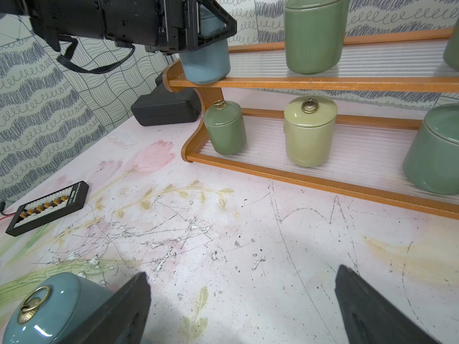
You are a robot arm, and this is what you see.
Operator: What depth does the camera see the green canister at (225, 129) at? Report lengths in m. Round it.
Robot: 0.35 meters.
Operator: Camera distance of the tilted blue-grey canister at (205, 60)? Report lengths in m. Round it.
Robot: 0.29 meters.
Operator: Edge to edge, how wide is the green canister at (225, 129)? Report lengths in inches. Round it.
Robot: 3 inches.
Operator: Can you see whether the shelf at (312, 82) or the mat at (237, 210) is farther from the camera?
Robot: The mat.
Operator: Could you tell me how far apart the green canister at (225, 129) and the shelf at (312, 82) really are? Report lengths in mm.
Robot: 165 millimeters.
